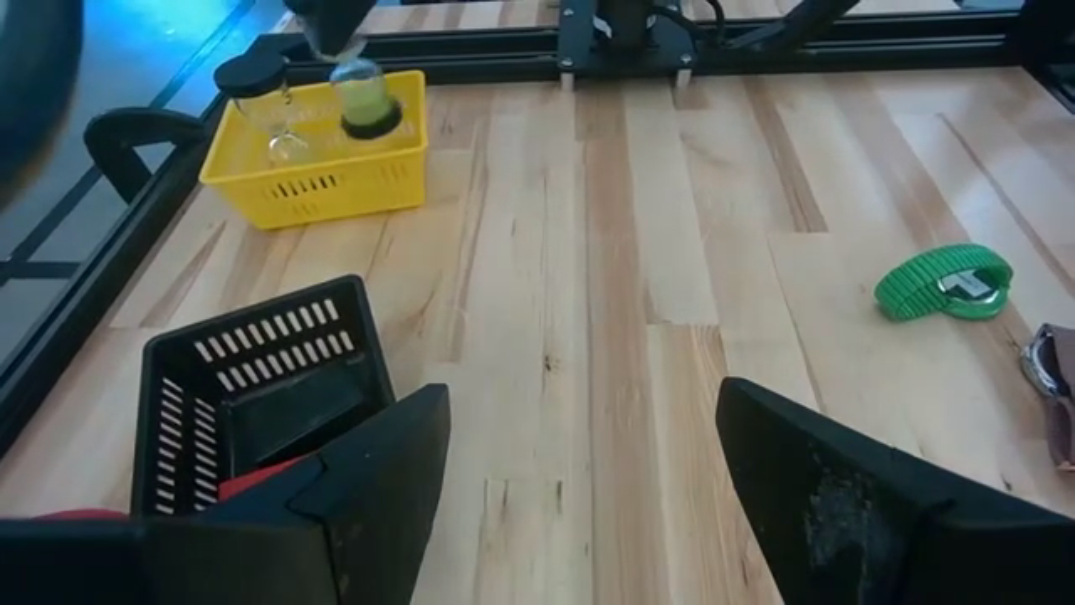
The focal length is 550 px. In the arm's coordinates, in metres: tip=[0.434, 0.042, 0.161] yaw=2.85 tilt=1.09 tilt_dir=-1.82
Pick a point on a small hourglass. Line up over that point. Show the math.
Small hourglass: pixel (247, 76)
Going straight down, the gripper lands: below the picture
Offset right in the picture: about -0.209 m
Offset up in the picture: about 0.291 m
Picture right, in the arm's axes = (cos(yaw), sin(yaw)) = (cos(2.85), sin(2.85)) = (-0.958, 0.287)
Picture up, in the arm's axes = (-sin(yaw), cos(yaw)) = (-0.287, -0.958)
Move = offset right * picture right + offset up * picture up = -0.209 * (-0.958, 0.287) + 0.291 * (-0.287, -0.958) = (0.117, -0.339) m
New position = tip + move = (0.434, 0.042) + (0.117, -0.339) = (0.551, -0.297) m
Length of the move = sqrt(0.117^2 + (-0.339)^2) = 0.359 m
Lined up before the move (within 0.02 m)? 0.359 >= 0.02, so no
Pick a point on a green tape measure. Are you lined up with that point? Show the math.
Green tape measure: pixel (953, 279)
Going straight down, the gripper lands: below the picture
Offset right in the picture: about 0.223 m
Offset up in the picture: about 0.170 m
Picture right, in the arm's axes = (cos(yaw), sin(yaw)) = (cos(2.85), sin(2.85)) = (-0.958, 0.287)
Picture up, in the arm's axes = (-sin(yaw), cos(yaw)) = (-0.287, -0.958)
Move = offset right * picture right + offset up * picture up = 0.223 * (-0.958, 0.287) + 0.170 * (-0.287, -0.958) = (-0.262, -0.099) m
New position = tip + move = (0.434, 0.042) + (-0.262, -0.099) = (0.172, -0.057) m
Length of the move = sqrt((-0.262)^2 + (-0.099)^2) = 0.280 m
Lined up (within 0.02 m)? 0.280 >= 0.02, so no
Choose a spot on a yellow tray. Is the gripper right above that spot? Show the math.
Yellow tray: pixel (363, 175)
Going straight down, the gripper lands: below the picture
Offset right in the picture: about -0.145 m
Offset up in the picture: about 0.263 m
Picture right, in the arm's axes = (cos(yaw), sin(yaw)) = (cos(2.85), sin(2.85)) = (-0.958, 0.287)
Picture up, in the arm's axes = (-sin(yaw), cos(yaw)) = (-0.287, -0.958)
Move = offset right * picture right + offset up * picture up = -0.145 * (-0.958, 0.287) + 0.263 * (-0.287, -0.958) = (0.063, -0.294) m
New position = tip + move = (0.434, 0.042) + (0.063, -0.294) = (0.497, -0.252) m
Length of the move = sqrt(0.063^2 + (-0.294)^2) = 0.301 m
Lined up (within 0.02 m)? 0.301 >= 0.02, so no
